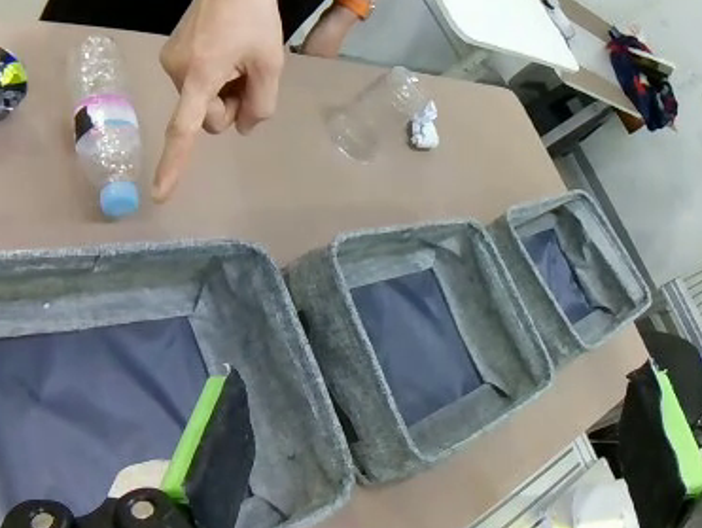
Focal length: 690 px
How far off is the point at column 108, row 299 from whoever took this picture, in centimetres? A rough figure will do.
52
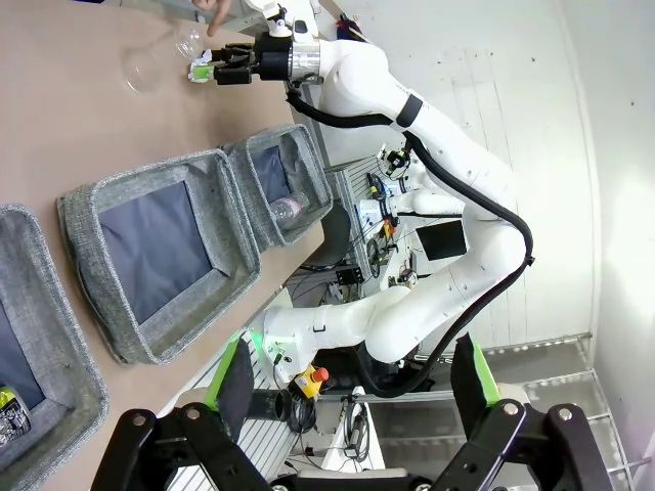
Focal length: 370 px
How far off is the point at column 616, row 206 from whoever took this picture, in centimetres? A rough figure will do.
246
